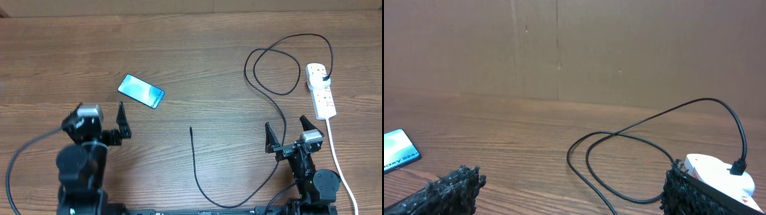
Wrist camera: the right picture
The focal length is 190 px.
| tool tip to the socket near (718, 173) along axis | 0.14 meters |
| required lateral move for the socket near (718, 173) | right |
